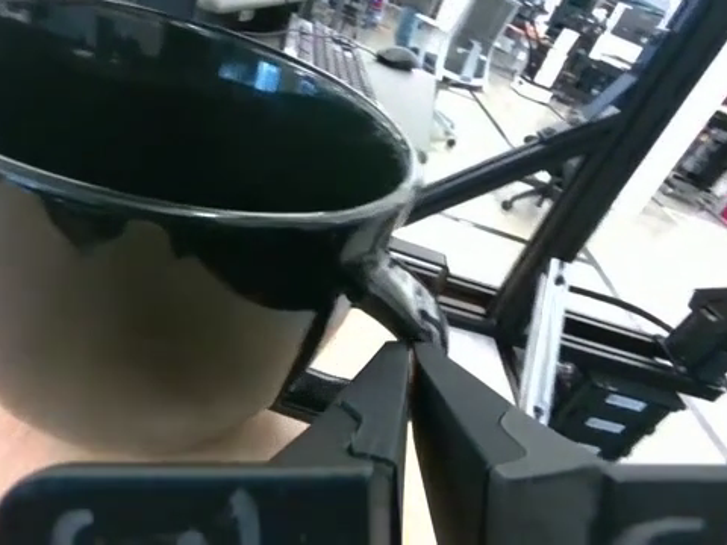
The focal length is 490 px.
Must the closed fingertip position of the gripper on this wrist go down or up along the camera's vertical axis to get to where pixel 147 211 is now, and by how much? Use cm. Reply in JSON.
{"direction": "up", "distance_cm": 2.9}

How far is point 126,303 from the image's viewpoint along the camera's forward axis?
0.077m

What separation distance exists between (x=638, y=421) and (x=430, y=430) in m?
0.557

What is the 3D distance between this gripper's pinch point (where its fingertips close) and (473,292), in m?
0.432

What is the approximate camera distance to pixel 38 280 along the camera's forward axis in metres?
0.075

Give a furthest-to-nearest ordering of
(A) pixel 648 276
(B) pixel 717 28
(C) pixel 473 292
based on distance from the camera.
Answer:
(A) pixel 648 276
(C) pixel 473 292
(B) pixel 717 28

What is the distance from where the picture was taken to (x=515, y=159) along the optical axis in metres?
0.396

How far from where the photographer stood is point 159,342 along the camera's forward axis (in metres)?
0.084

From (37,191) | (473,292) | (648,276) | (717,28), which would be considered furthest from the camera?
(648,276)

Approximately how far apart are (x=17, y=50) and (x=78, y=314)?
0.084 meters

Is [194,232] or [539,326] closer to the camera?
[194,232]

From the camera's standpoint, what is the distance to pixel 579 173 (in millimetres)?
405

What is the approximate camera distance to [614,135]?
382 mm

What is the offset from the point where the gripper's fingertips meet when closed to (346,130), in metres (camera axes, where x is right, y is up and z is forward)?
(-0.015, 0.060, 0.031)

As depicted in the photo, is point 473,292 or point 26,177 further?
point 473,292

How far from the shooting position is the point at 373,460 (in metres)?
0.057

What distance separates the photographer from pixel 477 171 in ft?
1.326

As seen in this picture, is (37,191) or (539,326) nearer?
(37,191)

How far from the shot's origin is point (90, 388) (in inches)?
3.53

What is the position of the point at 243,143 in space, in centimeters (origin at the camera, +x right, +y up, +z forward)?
(-3.7, 4.0, 15.3)

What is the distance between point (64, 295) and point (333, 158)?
0.278 feet

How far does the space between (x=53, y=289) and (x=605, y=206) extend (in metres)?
0.428

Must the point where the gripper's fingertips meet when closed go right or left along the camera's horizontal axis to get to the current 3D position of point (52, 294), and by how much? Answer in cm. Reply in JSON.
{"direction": "left", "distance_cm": 5.9}

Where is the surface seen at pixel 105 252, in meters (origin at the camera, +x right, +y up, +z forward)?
(-0.037, 0.003, 0.071)

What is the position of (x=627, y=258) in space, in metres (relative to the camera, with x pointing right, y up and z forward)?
(1.661, 0.090, 3.064)

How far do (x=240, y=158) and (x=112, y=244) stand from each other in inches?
3.55

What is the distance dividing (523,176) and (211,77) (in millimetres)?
308
